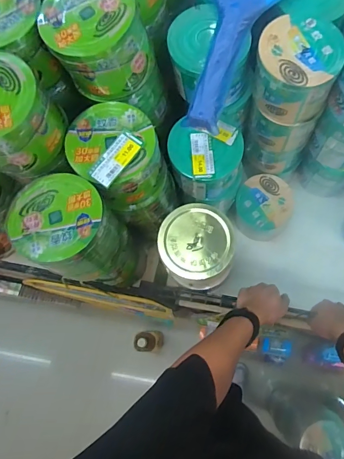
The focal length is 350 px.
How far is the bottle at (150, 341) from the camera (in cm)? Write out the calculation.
Opposite edges: (133, 341), (164, 341)
Real size ≈ 12.1 cm
Size in the image = 164 - 133 = 31 px
Distance from the camera = focal length · real size / size in the image = 350 · 12.1 / 31 = 136.6 cm
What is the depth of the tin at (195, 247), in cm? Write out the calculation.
Opposite edges: (195, 203), (195, 290)
Real size ≈ 16.2 cm
Size in the image = 290 - 203 = 87 px
Distance from the camera = focal length · real size / size in the image = 350 · 16.2 / 87 = 65.2 cm
